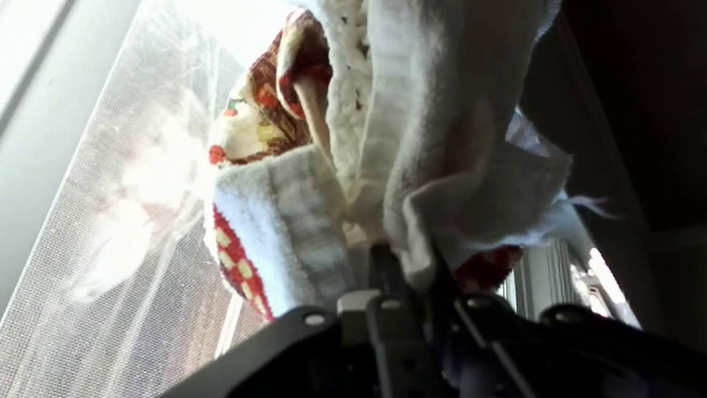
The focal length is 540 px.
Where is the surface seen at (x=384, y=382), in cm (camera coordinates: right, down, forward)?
(0.5, 3.1, 9.2)

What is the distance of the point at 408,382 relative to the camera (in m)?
0.092

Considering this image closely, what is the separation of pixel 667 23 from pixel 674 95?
0.888ft

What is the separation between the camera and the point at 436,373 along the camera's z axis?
0.316ft

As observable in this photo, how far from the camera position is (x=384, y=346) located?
104 mm

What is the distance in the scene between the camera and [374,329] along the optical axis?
0.116 m

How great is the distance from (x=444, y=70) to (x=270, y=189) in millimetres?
60

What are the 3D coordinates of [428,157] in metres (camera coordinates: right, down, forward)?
(0.021, -0.012, 0.157)

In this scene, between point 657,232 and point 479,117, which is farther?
point 657,232

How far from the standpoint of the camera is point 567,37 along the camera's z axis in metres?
1.553

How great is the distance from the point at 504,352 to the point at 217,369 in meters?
0.054

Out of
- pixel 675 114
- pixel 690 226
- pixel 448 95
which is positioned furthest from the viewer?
pixel 690 226

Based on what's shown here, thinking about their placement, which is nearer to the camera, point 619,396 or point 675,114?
point 619,396

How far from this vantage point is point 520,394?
95mm

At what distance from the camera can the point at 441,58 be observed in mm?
148

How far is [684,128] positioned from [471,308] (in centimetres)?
193.3

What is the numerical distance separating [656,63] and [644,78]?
0.192 ft

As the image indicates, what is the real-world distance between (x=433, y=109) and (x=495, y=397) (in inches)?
3.07

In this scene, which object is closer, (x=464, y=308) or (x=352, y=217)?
(x=464, y=308)

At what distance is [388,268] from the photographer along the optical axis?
15.0 centimetres

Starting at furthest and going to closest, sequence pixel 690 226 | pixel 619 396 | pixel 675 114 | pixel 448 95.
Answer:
pixel 690 226 > pixel 675 114 > pixel 448 95 > pixel 619 396

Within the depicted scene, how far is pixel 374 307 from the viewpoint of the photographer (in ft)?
0.416

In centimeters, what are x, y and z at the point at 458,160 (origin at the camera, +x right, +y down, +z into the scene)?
(3.0, -1.1, 16.2)
